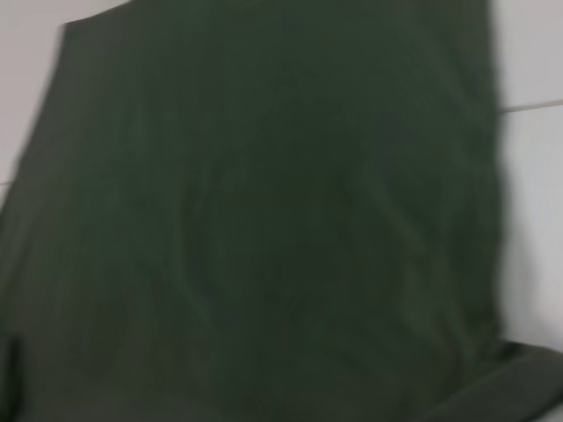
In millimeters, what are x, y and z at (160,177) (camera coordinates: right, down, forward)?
(-116, -32, 492)

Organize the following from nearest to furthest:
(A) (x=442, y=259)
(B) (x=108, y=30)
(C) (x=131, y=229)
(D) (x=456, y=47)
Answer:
(A) (x=442, y=259)
(D) (x=456, y=47)
(C) (x=131, y=229)
(B) (x=108, y=30)

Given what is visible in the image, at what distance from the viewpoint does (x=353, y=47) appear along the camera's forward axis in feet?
1.49

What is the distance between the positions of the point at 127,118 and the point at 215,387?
1.034 feet

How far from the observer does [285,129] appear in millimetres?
446

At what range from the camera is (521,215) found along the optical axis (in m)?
0.32

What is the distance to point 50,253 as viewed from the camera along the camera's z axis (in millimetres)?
516

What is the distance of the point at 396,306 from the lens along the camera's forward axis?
331 mm

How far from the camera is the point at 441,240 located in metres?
0.34

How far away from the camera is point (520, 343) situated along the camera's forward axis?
29.1cm

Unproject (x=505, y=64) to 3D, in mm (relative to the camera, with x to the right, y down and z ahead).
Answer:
(153, -103, 376)

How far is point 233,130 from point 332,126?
3.86 inches

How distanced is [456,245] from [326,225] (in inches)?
3.65

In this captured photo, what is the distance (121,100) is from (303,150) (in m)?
0.26

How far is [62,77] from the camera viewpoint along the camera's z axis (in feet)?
2.18

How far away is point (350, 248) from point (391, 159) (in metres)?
0.07

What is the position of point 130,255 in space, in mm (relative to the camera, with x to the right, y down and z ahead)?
(-135, 37, 463)

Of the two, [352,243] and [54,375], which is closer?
[352,243]

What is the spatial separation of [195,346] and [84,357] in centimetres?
11.0

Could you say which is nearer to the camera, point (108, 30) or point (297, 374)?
point (297, 374)

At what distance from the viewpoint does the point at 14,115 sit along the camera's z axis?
2.226ft

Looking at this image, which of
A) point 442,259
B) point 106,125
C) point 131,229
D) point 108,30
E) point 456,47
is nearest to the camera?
point 442,259

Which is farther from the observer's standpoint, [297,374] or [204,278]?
[204,278]
